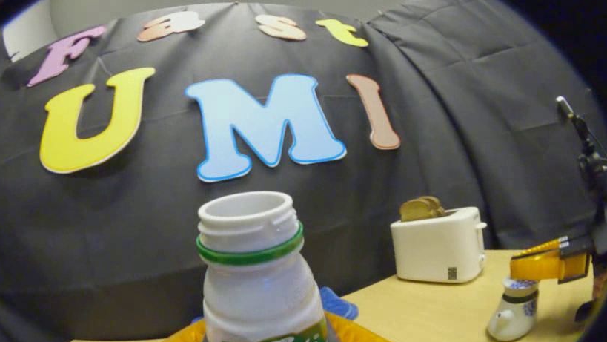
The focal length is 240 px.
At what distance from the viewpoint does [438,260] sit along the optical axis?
434 mm

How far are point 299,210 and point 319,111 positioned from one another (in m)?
0.325

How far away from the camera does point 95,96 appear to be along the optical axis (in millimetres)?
445

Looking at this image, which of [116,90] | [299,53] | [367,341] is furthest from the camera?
[299,53]

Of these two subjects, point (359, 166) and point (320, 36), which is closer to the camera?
point (359, 166)

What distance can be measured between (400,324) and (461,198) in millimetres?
649

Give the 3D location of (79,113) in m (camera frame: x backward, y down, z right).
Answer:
(-0.412, -0.223, -0.584)

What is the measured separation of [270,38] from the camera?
741 mm

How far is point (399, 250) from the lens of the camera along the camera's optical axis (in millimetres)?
539

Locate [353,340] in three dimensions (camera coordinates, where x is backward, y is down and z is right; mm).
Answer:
(-86, 90, 29)

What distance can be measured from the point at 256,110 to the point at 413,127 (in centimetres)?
59.3

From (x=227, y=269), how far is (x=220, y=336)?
0.123 feet

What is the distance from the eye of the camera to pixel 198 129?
20.63 inches

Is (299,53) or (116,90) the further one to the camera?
(299,53)

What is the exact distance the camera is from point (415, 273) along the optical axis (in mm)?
486

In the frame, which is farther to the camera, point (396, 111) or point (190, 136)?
point (396, 111)

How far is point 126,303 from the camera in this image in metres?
0.330

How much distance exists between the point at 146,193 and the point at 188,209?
0.353ft

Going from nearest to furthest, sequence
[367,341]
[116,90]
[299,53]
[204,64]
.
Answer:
[367,341]
[116,90]
[204,64]
[299,53]

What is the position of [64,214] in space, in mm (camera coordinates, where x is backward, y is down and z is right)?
(-330, 82, -548)

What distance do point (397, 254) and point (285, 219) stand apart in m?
0.570

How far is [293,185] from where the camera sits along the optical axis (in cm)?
56.5

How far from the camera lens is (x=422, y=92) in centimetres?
88.4
